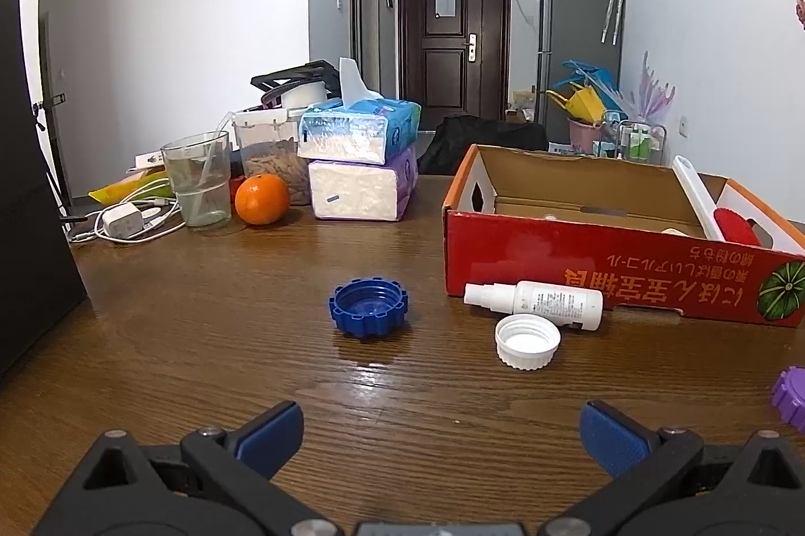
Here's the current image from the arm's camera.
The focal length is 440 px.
In standard pixel coordinates, does the white cap at column 527, row 339 have a larger x-coordinate than the orange fruit at column 262, row 199? Yes
If this photo were converted to a disparity image with closer points shown lighter, which would be lighter, the white cap at column 527, row 339 or the orange fruit at column 262, row 199? The white cap
Which way in the image would the orange fruit at column 262, row 199 need to slide to cover the white cap at column 527, row 339, right or left? Right
Would the white cap at column 527, row 339 need a longer hook than the orange fruit at column 262, row 199 to pull it in to the camera? No
